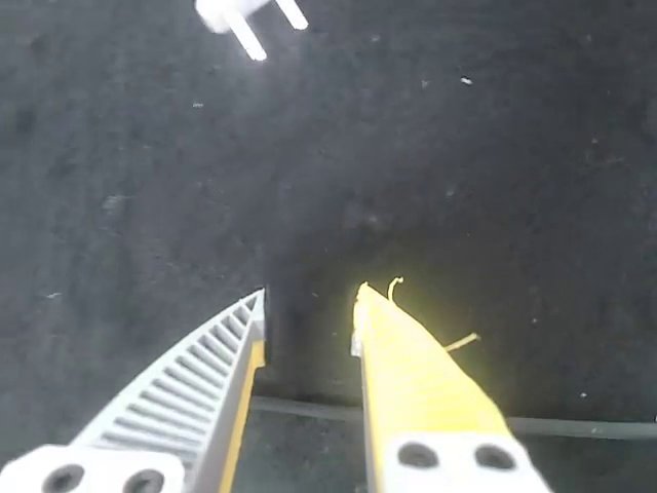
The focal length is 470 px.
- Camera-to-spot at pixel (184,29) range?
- Depth: 12.8 centimetres.
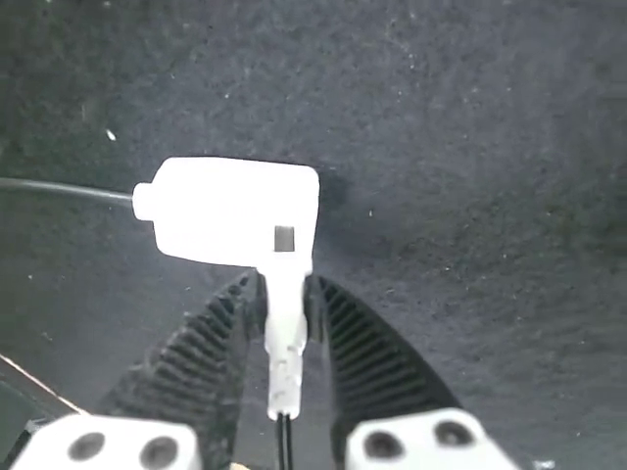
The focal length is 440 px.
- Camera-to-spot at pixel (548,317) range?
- Depth: 16.4 centimetres.
